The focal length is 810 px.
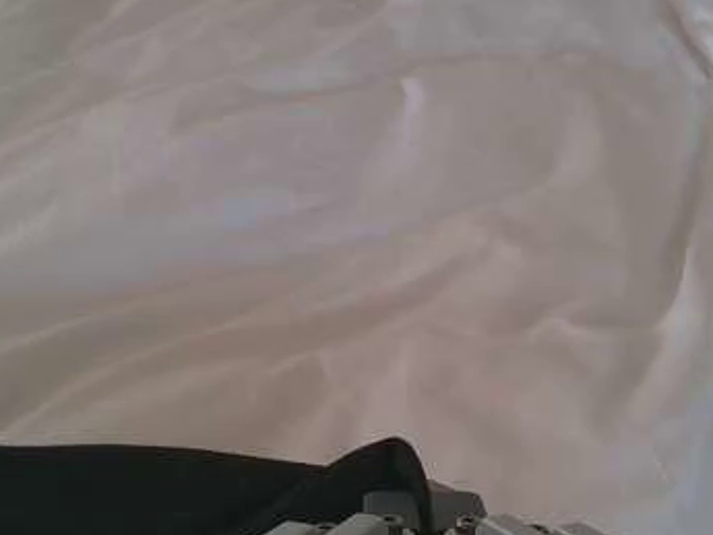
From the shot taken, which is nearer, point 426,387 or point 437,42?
point 426,387

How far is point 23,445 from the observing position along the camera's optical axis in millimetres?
342

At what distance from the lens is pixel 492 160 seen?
1.642 feet

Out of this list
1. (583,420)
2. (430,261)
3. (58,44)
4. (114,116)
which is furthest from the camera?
(58,44)

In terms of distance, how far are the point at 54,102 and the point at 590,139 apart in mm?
390

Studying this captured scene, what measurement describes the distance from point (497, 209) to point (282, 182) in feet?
0.435

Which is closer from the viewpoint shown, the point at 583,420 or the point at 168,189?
the point at 583,420

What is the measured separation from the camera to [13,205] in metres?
0.495

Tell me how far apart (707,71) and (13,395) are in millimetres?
528

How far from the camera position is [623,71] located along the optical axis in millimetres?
592

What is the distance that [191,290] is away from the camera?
42.9 cm

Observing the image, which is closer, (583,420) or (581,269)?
(583,420)

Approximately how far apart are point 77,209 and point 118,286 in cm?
7.7

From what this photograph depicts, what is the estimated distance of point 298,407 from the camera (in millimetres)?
353

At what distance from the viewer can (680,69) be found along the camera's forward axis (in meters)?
0.607

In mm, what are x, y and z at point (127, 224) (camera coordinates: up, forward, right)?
(24, 470, -131)

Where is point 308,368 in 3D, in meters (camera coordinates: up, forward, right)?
(-0.047, 0.374, -0.022)

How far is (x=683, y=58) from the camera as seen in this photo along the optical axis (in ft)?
2.044

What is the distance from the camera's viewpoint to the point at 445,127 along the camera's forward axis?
21.16 inches

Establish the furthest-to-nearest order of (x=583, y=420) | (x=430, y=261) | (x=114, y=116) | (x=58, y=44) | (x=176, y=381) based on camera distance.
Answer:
(x=58, y=44), (x=114, y=116), (x=430, y=261), (x=176, y=381), (x=583, y=420)

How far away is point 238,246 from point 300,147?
102 millimetres

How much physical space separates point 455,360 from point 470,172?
16.4cm

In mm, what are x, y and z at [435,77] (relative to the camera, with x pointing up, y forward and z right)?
(136, 591, 57)
